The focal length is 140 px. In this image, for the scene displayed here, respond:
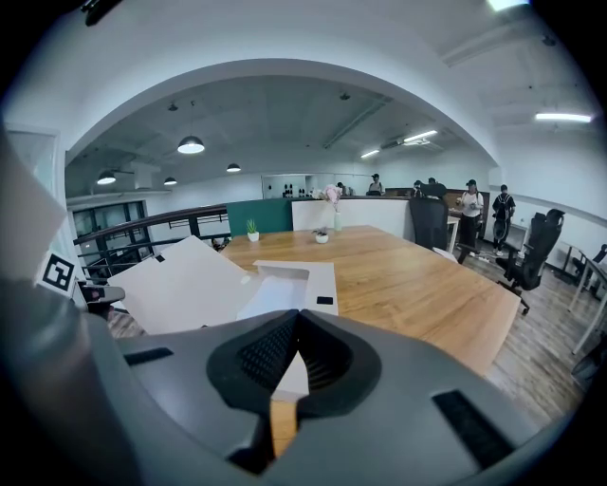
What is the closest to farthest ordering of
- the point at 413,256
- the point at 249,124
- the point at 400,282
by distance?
the point at 400,282 < the point at 413,256 < the point at 249,124

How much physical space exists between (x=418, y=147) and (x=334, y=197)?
19.557 feet

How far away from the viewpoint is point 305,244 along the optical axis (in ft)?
2.354

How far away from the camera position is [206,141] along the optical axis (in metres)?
3.971

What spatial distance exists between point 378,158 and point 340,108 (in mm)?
3562

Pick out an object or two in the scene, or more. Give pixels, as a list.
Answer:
- lid (185,285)

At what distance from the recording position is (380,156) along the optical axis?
549.5 centimetres

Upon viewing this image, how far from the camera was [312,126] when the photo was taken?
4.118m

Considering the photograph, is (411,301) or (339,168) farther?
(339,168)

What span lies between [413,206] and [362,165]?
607.8cm

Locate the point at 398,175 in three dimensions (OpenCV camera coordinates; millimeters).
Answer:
(3943, -2605, 4885)

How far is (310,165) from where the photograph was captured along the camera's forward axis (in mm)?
5715

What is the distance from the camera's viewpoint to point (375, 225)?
1.103m

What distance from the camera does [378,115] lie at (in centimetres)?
299.7

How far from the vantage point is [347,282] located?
0.399m

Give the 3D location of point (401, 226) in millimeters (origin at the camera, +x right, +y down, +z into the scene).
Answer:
(925, -118, 1168)

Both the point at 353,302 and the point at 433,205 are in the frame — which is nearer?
the point at 353,302

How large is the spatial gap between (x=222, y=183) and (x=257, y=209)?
5.660m
